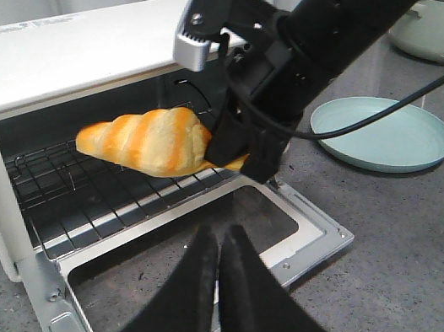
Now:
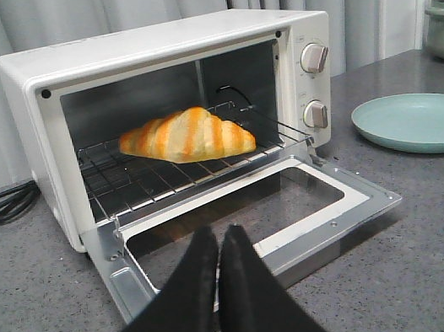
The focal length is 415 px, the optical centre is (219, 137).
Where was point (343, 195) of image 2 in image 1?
[296, 228]
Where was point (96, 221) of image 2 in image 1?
[34, 246]
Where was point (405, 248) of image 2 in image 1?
[352, 288]
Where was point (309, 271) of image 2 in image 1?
hidden
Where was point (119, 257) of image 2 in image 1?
[59, 297]
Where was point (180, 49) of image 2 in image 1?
[139, 69]
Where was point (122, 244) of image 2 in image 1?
[63, 279]
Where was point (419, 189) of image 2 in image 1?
[369, 215]
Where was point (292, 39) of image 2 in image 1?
hidden
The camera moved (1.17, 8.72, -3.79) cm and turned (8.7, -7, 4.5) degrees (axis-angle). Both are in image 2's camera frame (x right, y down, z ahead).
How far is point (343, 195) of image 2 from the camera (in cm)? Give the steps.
In image 1: (296, 228)
Lens distortion: small
Corrected for the turn = (296, 228) rotated by (-8.7, 7, -4.5) degrees = (365, 292)
Parallax in y = 292 - 195 = 97 px
Pixels from centre = 292 - 137 = 155 px
Depth = (focal length * move down - pixels from centre * move ahead) / parallax = (415 * 8.72 - 155 * (-3.79)) / 97 = (3618.8 - (-587.45)) / 97 = 4206.25 / 97 = 43.4 cm
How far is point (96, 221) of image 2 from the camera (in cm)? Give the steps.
In image 1: (34, 246)
Lens distortion: small
Corrected for the turn = (34, 246) rotated by (-8.7, 7, -4.5) degrees = (95, 323)
Parallax in y = 323 - 221 = 102 px
Pixels from centre = 323 - 137 = 186 px
Depth = (focal length * move down - pixels from centre * move ahead) / parallax = (415 * 8.72 - 186 * (-3.79)) / 102 = (3618.8 - (-704.94)) / 102 = 4323.74 / 102 = 42.4 cm
